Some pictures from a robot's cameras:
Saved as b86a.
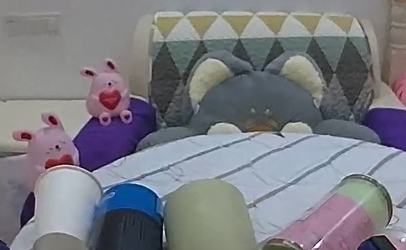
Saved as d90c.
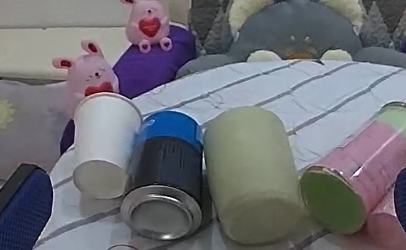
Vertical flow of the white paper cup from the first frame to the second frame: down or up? Up.
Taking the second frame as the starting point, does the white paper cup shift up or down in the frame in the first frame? Down.
